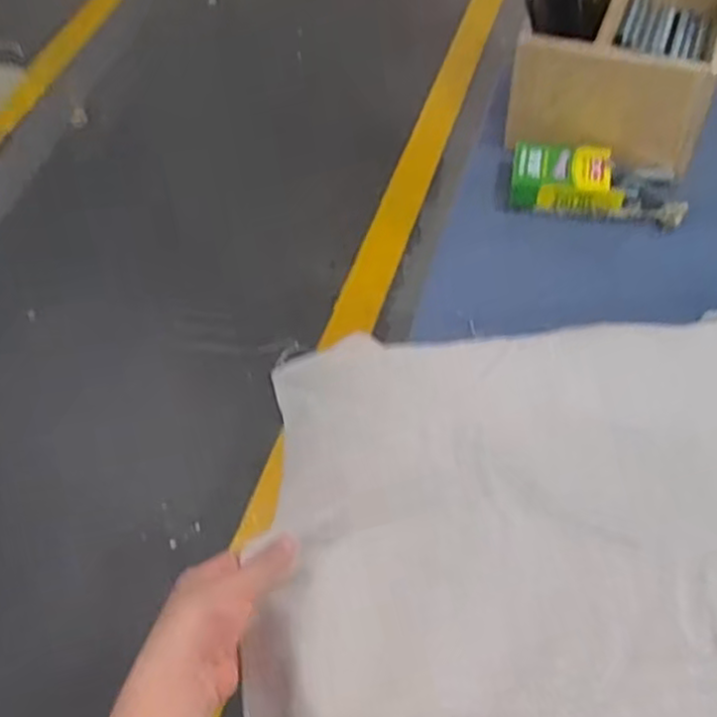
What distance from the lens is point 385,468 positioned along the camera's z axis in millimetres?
576

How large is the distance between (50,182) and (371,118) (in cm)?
96.5

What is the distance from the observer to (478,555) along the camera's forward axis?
0.524m

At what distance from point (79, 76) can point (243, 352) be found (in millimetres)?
1111

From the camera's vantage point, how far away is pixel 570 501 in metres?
0.549

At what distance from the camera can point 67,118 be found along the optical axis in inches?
88.45

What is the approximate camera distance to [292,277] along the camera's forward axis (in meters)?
1.947

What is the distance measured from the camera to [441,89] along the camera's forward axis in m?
2.316

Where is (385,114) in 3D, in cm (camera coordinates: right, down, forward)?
(8.9, -71.9, 237.8)

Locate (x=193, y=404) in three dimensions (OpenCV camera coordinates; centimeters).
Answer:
(-42.0, 13.0, 186.8)

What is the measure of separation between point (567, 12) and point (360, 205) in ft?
3.877

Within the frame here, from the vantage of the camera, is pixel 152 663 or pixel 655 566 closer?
pixel 152 663

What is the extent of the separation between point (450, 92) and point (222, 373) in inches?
43.28

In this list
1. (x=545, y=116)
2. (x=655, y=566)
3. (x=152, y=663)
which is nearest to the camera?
(x=152, y=663)

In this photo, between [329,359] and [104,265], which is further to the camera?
[104,265]

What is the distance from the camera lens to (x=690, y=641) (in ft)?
1.572

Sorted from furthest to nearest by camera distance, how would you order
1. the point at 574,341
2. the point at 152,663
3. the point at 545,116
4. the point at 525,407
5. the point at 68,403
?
the point at 68,403, the point at 545,116, the point at 574,341, the point at 525,407, the point at 152,663

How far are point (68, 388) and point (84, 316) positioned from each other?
0.192 meters

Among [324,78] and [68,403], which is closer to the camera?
[68,403]

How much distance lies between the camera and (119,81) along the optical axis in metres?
2.422

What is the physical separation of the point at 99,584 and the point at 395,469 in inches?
52.91

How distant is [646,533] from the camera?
0.529 meters

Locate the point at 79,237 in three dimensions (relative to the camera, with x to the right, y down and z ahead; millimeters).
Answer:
(-706, -288, 1943)
